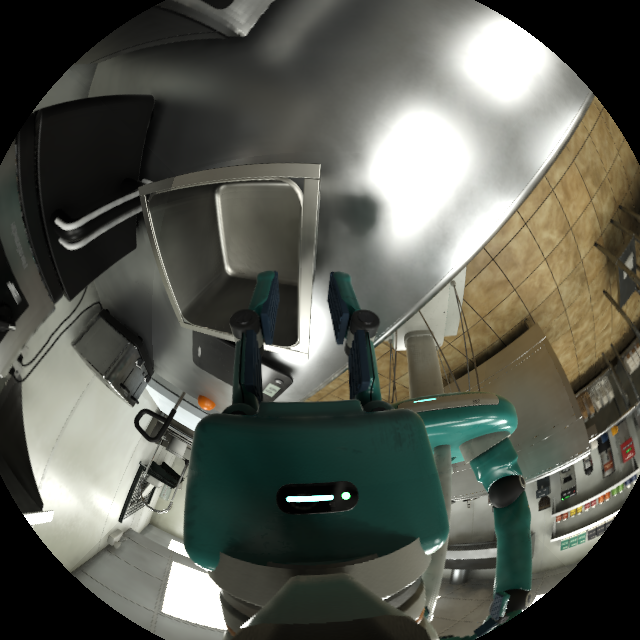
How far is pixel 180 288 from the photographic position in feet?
0.639

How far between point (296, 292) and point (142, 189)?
0.661 feet

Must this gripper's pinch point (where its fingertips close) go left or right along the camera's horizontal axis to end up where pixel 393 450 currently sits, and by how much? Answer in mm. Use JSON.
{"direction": "right", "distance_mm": 30}

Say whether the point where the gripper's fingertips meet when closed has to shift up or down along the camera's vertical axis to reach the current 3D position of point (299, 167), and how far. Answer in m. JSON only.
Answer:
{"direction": "up", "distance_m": 0.070}

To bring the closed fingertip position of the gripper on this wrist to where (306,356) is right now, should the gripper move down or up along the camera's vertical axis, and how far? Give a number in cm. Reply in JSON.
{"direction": "down", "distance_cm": 4.8}

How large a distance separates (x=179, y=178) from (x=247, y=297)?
6.18 inches

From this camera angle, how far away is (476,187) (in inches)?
5.54

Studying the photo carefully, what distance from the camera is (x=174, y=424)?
1.460 m

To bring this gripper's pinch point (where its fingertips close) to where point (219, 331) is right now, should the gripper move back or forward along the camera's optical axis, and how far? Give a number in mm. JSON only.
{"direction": "forward", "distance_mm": 72}

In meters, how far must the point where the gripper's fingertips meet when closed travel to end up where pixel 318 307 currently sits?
0.148

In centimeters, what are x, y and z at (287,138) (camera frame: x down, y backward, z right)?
(-17.4, -15.2, -3.1)

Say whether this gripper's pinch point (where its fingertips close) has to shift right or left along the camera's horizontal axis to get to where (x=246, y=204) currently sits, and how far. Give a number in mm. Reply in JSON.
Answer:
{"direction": "left", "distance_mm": 71}

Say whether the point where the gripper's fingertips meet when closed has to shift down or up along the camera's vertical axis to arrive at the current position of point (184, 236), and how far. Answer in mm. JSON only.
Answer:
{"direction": "up", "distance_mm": 72}

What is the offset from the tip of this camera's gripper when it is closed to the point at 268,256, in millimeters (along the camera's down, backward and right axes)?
(-62, -108, -51)

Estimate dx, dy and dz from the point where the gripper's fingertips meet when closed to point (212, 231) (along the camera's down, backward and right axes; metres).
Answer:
(-0.091, -0.081, -0.117)

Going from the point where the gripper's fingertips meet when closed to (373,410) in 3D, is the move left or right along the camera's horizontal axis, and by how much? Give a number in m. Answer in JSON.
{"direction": "right", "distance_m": 0.029}

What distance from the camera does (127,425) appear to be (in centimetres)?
89.9

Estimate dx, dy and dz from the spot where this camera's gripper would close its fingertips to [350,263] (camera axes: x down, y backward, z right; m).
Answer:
(-0.049, -0.097, 0.044)

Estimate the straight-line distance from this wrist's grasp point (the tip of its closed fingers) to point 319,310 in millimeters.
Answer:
151

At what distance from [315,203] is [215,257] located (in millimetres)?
182
